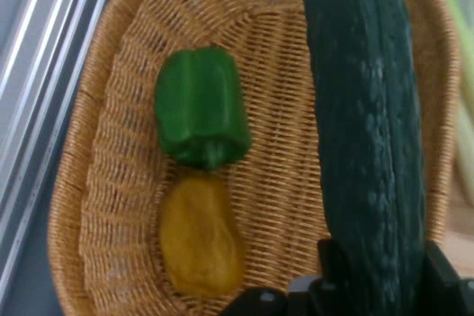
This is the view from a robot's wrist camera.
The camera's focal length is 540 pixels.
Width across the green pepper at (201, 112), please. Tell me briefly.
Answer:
Roughly 64 millimeters.
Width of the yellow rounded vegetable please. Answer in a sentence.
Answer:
My estimate is 54 millimeters.
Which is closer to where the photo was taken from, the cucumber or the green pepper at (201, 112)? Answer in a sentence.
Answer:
I'd say the cucumber.
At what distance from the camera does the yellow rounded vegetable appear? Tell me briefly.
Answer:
381 millimeters.
